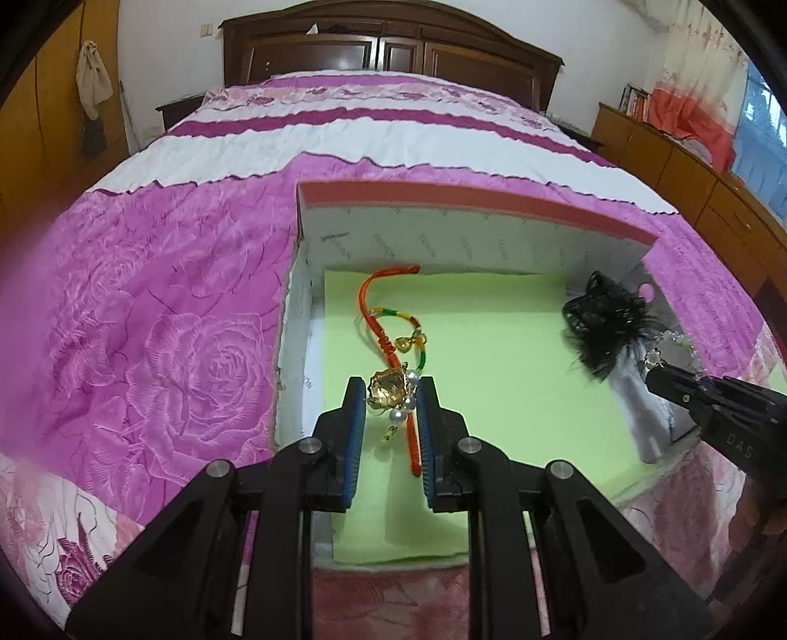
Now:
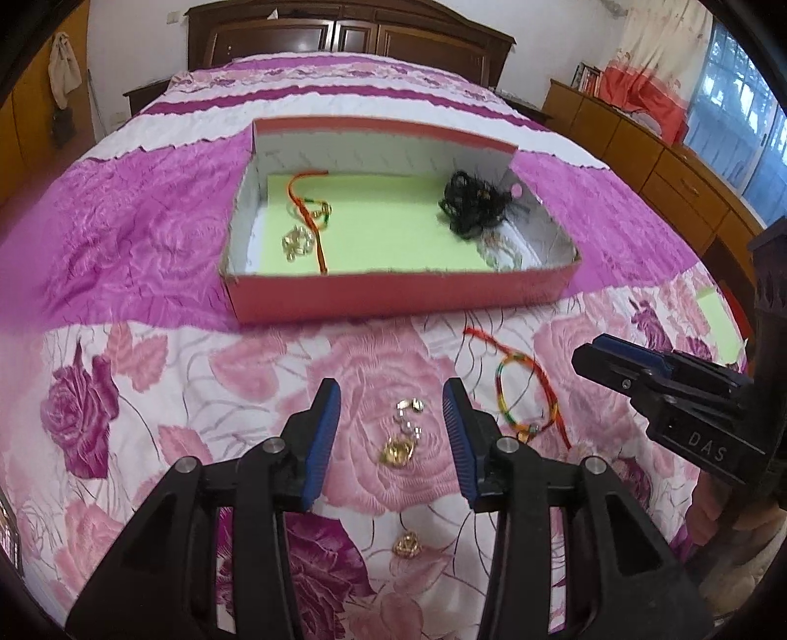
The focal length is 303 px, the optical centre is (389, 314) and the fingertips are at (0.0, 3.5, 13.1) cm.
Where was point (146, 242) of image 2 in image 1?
[145, 368]
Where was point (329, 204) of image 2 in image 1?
[421, 323]
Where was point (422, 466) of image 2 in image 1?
out of view
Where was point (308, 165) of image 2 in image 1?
[389, 256]
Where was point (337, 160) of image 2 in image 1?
[435, 250]
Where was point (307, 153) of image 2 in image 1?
[387, 238]
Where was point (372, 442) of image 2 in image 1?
out of view
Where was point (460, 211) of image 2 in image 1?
[591, 330]
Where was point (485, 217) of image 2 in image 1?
[622, 340]
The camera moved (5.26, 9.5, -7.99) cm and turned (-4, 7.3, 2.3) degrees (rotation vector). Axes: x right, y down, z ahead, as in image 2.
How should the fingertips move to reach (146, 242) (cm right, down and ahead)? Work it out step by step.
In image 1: (145, 368)
Lens distortion: too large to triangulate
Estimated depth ≈ 20.3 cm
Right of the camera ≈ -21.9 cm
Down from the camera ≈ -6.4 cm
From the fingertips = (right, down, depth) − fingertips = (-21.9, -6.4, 20.3) − (0.0, 3.5, 13.1) = (-21.9, -9.9, 7.2) cm
Would the fingertips close on that exact spot? no
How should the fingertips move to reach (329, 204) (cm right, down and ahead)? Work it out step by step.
In image 1: (421, 323)
Lens distortion: too large to triangulate
Estimated depth ≈ 27.2 cm
Right of the camera ≈ -5.7 cm
Down from the camera ≈ -10.5 cm
From the fingertips = (right, down, depth) − fingertips = (-5.7, -10.5, 27.2) − (0.0, 3.5, 13.1) = (-5.7, -14.0, 14.1) cm
Would the fingertips close on that exact spot? no
